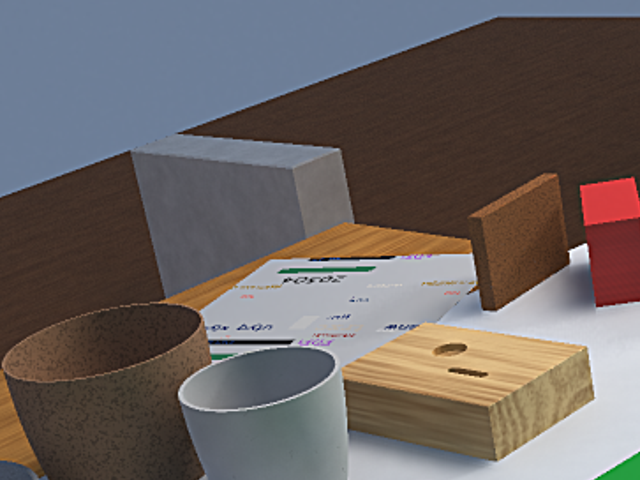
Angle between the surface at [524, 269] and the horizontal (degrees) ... 90
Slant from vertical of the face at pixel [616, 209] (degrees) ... 90
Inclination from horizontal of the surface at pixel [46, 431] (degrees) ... 85
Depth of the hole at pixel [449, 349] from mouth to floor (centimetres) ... 0.5
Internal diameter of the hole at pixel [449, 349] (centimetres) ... 2.1
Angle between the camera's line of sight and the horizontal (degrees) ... 16
